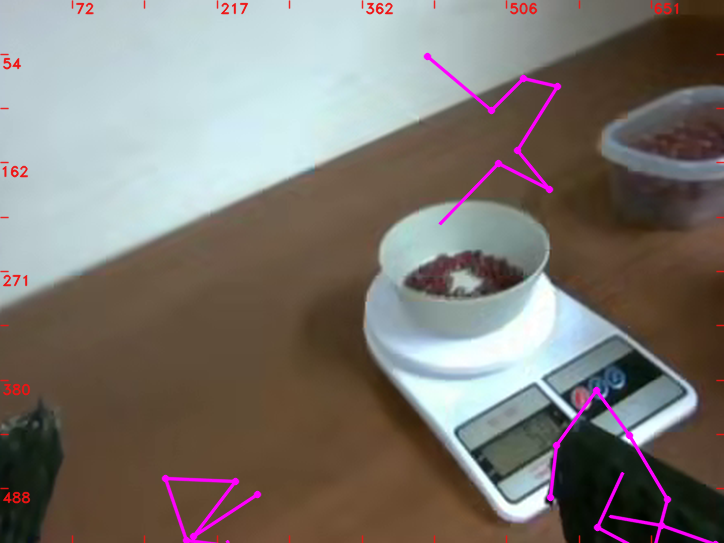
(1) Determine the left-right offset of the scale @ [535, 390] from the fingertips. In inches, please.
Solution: right by 6
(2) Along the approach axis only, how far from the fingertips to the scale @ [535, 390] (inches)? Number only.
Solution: 8
